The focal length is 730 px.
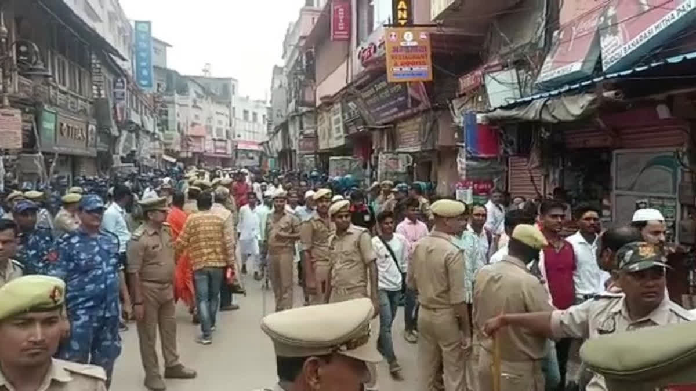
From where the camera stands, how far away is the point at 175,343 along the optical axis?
23.7 feet

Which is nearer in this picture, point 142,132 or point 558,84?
point 558,84

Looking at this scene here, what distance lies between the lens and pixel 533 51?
11445mm

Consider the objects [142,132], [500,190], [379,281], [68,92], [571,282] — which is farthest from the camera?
[142,132]

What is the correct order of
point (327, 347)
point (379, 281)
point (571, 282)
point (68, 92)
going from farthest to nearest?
point (68, 92)
point (379, 281)
point (571, 282)
point (327, 347)

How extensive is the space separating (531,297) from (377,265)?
2.92m

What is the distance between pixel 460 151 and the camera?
1366cm

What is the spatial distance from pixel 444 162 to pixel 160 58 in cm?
5588

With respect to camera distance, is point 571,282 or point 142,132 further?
point 142,132

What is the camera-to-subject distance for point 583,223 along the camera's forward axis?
20.4 ft

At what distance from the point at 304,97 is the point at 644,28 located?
31.4 m

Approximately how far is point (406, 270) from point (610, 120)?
3.34 meters

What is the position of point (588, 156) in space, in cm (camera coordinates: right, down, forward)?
(336, -54, 1023)

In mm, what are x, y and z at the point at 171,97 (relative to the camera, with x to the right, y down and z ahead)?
(-16540, -9234, 68750)

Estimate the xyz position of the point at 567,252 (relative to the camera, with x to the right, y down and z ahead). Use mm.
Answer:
(1753, 454, 5863)

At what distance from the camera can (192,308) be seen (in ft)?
32.7

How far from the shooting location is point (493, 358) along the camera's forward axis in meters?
4.71

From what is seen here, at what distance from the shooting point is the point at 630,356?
5.76ft

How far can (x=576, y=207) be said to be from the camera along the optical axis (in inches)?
294

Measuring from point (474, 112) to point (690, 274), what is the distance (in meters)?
5.61

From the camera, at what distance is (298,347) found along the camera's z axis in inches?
79.3

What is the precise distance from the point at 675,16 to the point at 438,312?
12.8 ft

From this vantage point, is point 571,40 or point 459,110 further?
point 459,110
